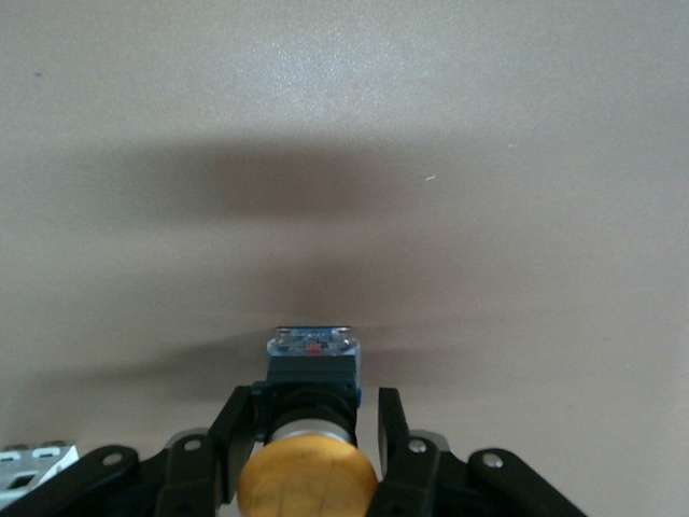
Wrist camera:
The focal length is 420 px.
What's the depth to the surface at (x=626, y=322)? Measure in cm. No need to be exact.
19 centimeters
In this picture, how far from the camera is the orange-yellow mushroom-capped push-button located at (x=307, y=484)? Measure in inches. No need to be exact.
4 inches
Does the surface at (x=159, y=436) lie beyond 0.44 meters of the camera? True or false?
false
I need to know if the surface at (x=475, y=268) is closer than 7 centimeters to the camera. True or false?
false
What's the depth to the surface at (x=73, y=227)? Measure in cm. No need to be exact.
16 centimeters
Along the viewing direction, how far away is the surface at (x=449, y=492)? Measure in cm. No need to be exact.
10 centimeters
